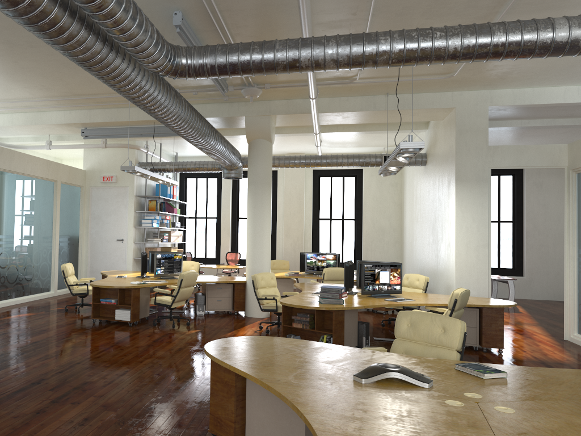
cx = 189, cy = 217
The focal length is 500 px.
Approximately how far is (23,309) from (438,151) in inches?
372

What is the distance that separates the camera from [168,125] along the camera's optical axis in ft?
25.0

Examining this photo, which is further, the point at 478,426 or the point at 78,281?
the point at 78,281

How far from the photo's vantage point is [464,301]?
695cm

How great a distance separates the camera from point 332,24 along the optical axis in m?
6.51

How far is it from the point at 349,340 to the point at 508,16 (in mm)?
4700

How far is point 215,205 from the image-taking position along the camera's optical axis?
23.7 metres

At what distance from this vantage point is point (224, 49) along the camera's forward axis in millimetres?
5246

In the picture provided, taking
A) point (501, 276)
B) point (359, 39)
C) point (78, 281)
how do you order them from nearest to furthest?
point (359, 39) → point (78, 281) → point (501, 276)

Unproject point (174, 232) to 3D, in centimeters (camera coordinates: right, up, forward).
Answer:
(-50, -46, 1609)

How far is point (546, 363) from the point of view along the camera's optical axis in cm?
699

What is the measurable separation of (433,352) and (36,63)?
7.11m

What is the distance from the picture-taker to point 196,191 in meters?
18.0

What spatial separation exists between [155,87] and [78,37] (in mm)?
1896

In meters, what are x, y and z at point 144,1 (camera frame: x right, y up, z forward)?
(-0.54, 2.58, 6.00)

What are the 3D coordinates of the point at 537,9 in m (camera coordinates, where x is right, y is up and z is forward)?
(4.13, 2.47, 5.98)

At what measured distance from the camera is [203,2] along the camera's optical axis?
587 cm

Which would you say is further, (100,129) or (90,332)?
(100,129)

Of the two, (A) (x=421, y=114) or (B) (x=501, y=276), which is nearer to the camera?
(A) (x=421, y=114)

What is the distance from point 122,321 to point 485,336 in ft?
19.2

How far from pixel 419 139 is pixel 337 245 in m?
11.4

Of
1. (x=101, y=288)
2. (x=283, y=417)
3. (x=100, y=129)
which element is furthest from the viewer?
(x=100, y=129)

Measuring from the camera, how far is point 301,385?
318 centimetres
